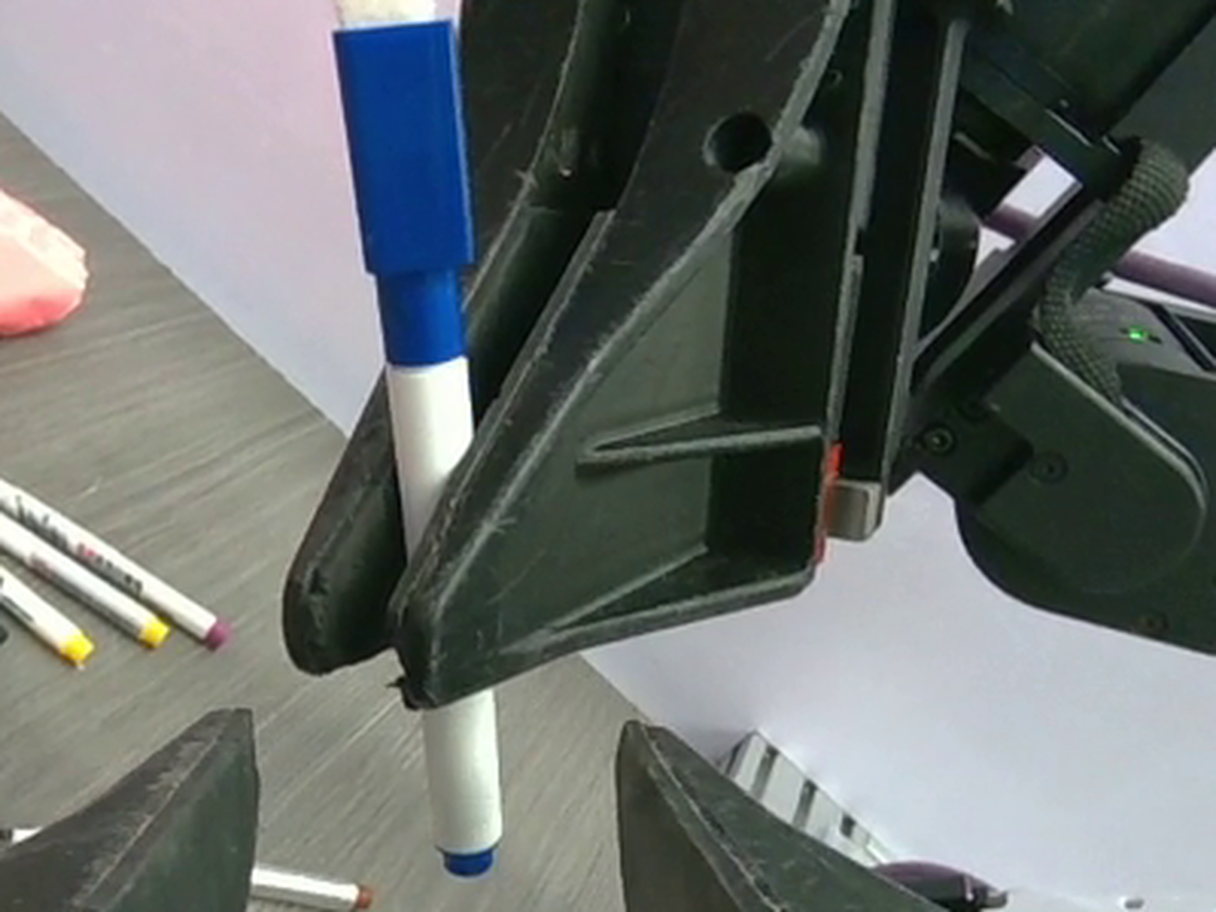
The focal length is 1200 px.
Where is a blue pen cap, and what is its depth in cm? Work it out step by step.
Pixel: (399, 71)
Edges: (393, 24), (420, 269)
Span in pixels = sqrt((420 - 393)**2 + (269 - 24)**2) = 246 px
Actual span ~ 2.3 cm
Depth = focal length * actual span / span in pixels = 1200 * 2.3 / 246 = 11.2 cm
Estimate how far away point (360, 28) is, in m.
0.113
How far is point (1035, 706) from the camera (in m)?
0.615
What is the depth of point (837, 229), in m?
0.166
